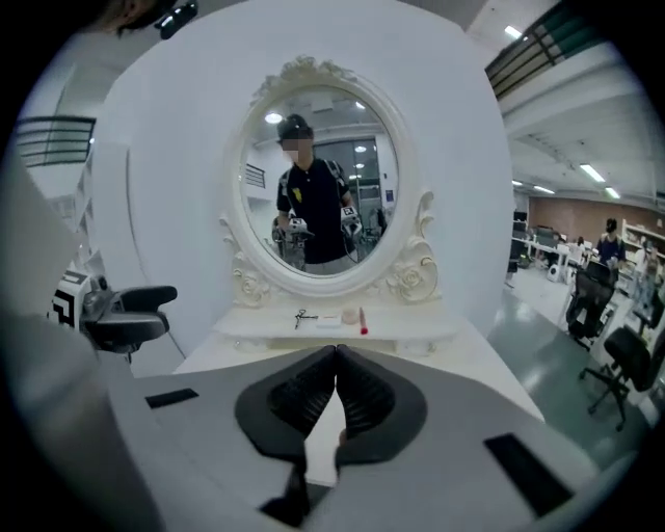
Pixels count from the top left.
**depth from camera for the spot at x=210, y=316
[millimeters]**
620 millimeters

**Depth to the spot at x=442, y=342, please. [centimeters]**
33.7 centimeters

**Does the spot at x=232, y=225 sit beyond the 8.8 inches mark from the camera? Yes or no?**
Yes

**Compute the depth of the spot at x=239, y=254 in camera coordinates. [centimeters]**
45.9 centimeters

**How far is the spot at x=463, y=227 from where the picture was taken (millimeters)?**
383 millimeters

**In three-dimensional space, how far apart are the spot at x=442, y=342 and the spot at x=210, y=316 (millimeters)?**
920 millimeters

